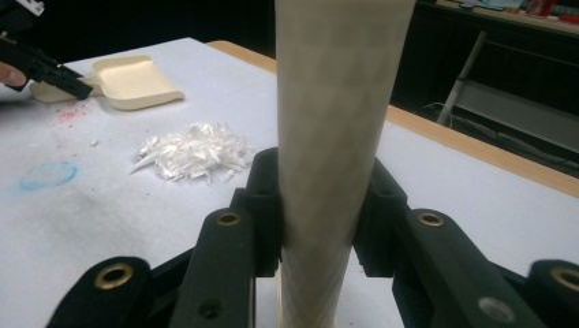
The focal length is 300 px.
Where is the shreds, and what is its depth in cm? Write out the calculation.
Location: (194, 151)
Opposite edges: (139, 151), (253, 151)
Size in the image = 253 − 139 = 114 px
Physical size ≈ 13.0 cm
Distance = focal length × physical size / size in the image = 300 × 13.0 / 114 = 34.2 cm
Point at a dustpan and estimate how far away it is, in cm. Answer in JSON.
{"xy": [133, 82], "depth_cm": 47.7}
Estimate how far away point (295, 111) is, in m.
0.06
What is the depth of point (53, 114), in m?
0.39
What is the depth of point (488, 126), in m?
1.75
